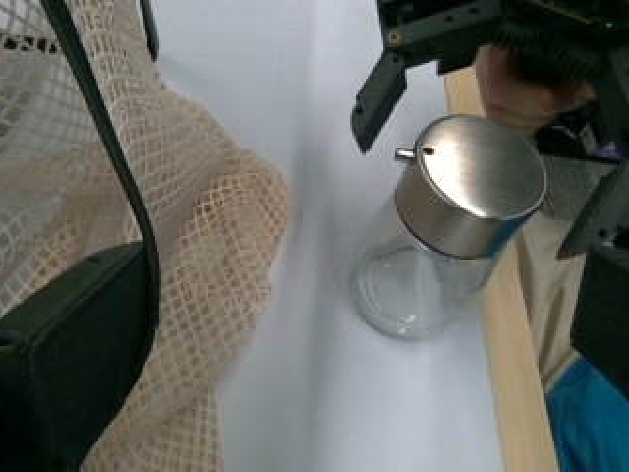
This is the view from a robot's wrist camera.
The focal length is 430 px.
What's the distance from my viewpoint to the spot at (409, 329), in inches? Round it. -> Approximately 9in
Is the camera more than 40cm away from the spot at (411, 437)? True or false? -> False
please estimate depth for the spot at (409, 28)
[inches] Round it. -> Approximately 7in
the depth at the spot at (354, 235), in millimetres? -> Approximately 263mm
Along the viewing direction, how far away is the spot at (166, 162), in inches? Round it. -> Approximately 8in
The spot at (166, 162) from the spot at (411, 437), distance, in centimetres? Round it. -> Approximately 18cm
